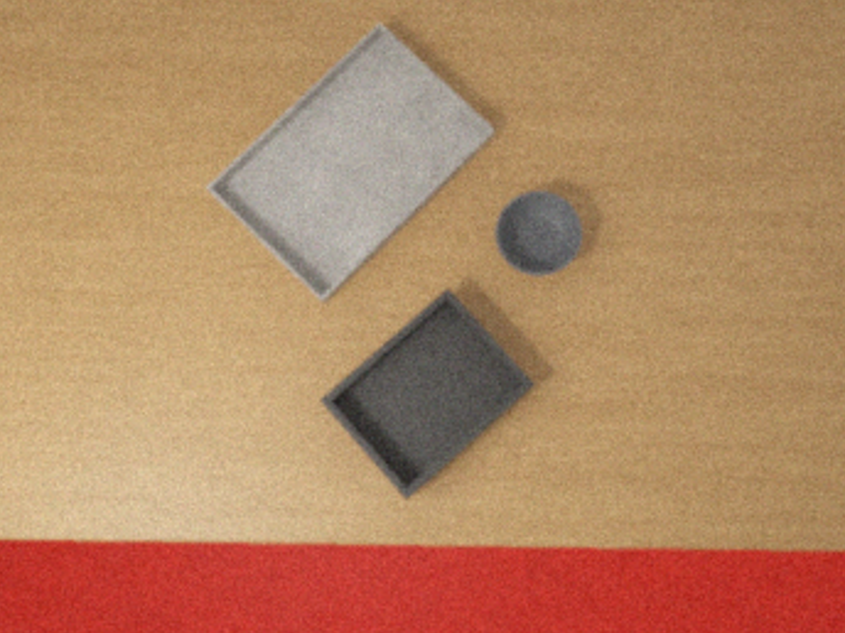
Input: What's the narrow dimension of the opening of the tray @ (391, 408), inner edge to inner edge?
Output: Approx. 11.9 cm
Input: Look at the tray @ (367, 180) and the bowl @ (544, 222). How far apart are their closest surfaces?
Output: Approx. 7.0 cm
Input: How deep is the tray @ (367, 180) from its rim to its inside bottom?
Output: Approx. 2.1 cm
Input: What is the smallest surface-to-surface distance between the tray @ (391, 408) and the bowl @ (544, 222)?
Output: Approx. 6.5 cm
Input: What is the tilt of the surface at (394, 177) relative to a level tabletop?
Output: Approx. 0 degrees
